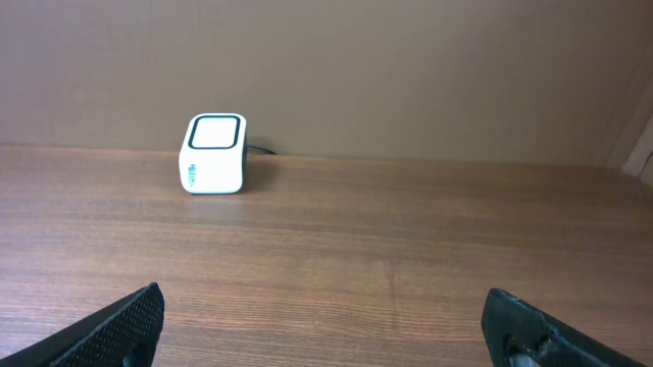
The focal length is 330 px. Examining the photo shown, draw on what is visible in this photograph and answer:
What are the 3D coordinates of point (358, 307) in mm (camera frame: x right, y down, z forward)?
(34, 119, 315)

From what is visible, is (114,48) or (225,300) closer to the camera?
(225,300)

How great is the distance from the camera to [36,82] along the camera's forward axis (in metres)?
0.586

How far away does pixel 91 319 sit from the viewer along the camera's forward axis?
0.231ft

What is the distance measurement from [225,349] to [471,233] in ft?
1.054

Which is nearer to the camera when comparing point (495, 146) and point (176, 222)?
point (176, 222)

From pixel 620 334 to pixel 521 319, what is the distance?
33.1 cm

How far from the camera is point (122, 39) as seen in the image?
547 millimetres

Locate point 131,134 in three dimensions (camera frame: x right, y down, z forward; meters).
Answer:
(-0.367, -0.092, 0.628)

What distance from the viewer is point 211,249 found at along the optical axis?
384mm

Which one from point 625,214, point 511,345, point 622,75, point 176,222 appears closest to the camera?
point 511,345

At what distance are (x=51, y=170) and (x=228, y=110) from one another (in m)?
0.307

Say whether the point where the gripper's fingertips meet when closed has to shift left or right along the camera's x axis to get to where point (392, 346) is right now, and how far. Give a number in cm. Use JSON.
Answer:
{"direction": "right", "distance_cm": 5.9}

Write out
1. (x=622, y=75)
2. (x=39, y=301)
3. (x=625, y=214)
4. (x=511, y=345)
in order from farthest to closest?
(x=622, y=75), (x=625, y=214), (x=39, y=301), (x=511, y=345)

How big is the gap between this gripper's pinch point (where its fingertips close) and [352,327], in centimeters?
22.2

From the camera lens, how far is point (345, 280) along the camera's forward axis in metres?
0.345

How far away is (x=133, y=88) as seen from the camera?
58.6 cm

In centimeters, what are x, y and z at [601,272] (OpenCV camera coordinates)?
(31.3, 10.2, 36.9)

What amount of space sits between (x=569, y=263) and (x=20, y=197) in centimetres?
73.3

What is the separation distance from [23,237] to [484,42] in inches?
27.57

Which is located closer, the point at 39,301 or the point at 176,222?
the point at 39,301

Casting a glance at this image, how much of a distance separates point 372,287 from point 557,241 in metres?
0.263

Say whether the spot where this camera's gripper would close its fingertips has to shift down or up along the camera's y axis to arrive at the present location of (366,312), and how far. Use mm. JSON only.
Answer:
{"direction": "down", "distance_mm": 87}

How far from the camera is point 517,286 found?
0.344 m

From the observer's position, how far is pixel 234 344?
0.276m

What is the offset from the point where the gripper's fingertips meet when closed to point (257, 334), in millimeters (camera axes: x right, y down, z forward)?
(-57, 97, 190)

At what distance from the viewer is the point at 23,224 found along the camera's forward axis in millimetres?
415
